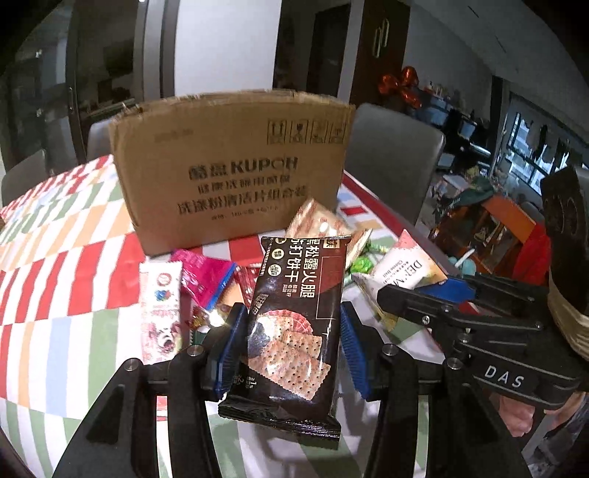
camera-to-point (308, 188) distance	24 cm
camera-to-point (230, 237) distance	25 cm
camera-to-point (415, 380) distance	6 cm
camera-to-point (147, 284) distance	16 cm
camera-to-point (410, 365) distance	7 cm
